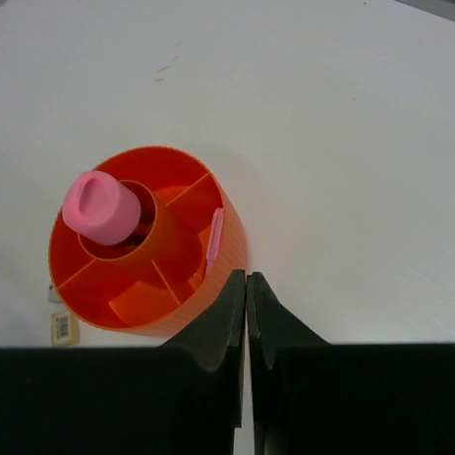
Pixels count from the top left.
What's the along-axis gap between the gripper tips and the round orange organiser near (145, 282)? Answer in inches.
The round orange organiser near (145, 282): 3.8in.
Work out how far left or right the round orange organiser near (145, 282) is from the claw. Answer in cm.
Approximately 8.7cm to the left.
